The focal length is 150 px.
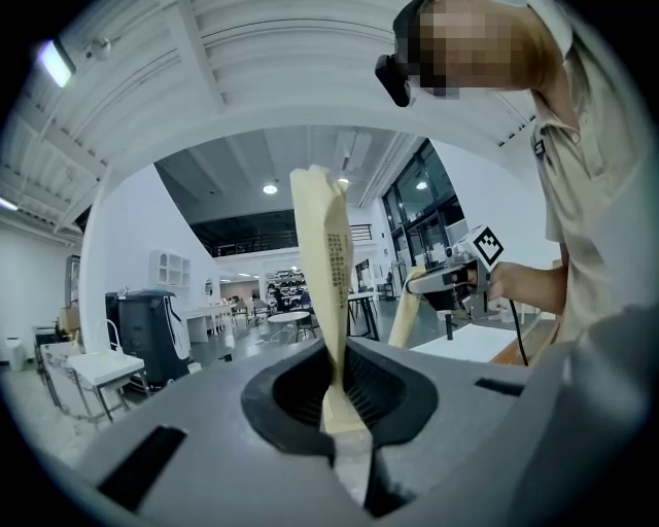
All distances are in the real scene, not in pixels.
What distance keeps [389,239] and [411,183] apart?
237.6 cm

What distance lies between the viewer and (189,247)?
10.346ft

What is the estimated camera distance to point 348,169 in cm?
544.4

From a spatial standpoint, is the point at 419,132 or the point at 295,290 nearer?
the point at 419,132

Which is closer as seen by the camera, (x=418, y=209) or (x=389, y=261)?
(x=418, y=209)

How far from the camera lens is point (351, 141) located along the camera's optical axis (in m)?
4.216

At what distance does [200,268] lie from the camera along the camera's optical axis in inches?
139.49

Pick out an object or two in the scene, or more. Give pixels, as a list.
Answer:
- tan paper toothbrush packet (327, 256)

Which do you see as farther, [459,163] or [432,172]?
[432,172]

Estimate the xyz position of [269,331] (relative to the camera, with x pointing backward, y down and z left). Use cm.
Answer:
(-362.1, 176.9, 155.1)

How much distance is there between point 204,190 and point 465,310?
9.293m

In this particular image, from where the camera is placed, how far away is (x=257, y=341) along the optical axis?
287.3 centimetres

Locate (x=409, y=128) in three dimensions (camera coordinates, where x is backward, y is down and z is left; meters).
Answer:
(-1.215, -1.398, -0.819)

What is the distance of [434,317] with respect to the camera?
2.790 m

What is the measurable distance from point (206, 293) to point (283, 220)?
553.1 centimetres

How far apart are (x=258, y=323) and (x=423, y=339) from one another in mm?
4745

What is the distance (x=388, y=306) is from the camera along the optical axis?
5.143 meters

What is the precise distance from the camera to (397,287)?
5.991 meters
